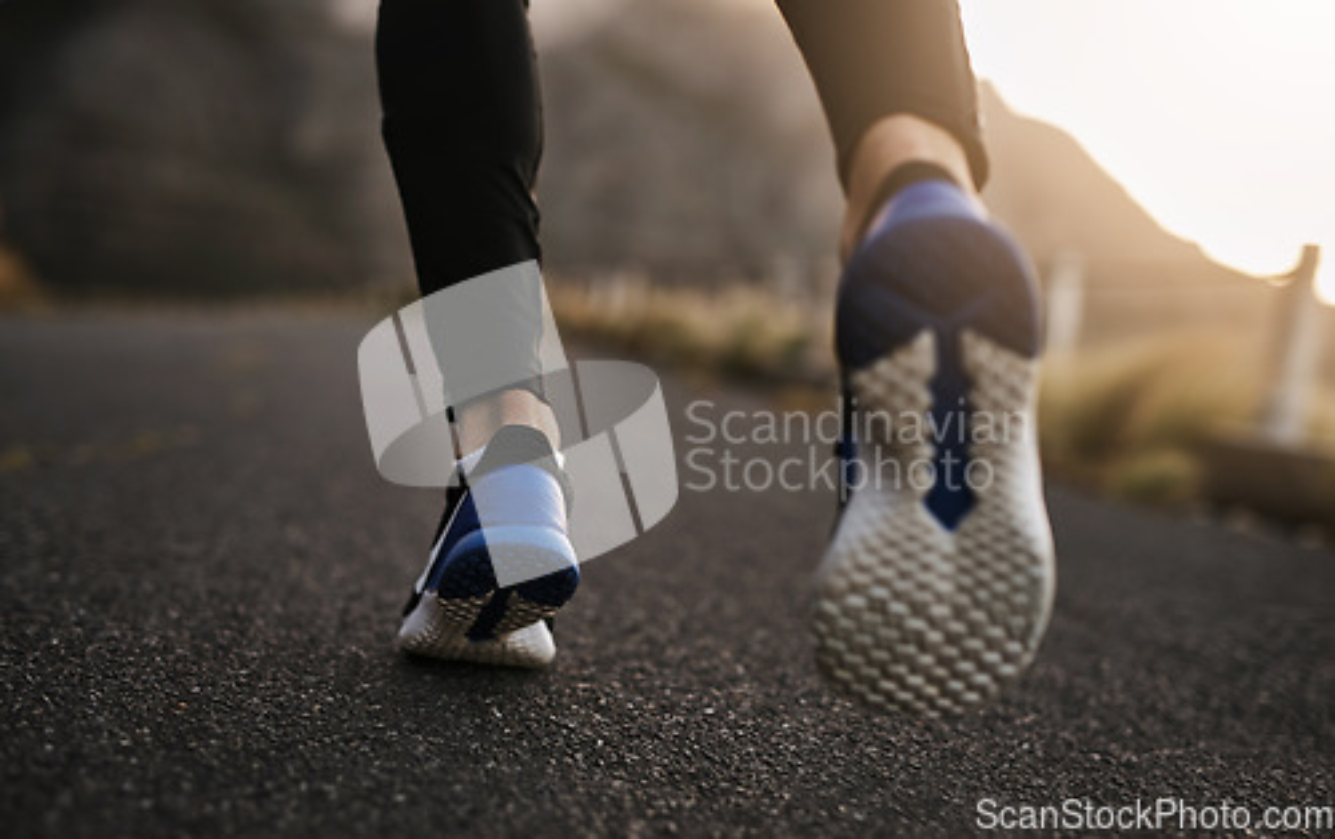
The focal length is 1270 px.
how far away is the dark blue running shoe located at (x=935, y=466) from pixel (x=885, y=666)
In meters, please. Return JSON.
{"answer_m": 0.104}
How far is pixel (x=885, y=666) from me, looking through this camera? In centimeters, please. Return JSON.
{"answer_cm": 63.8}
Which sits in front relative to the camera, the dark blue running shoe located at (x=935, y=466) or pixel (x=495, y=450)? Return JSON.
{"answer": "dark blue running shoe located at (x=935, y=466)"}
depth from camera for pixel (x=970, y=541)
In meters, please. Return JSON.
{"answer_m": 0.628}
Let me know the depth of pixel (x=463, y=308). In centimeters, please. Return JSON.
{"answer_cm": 79.9}
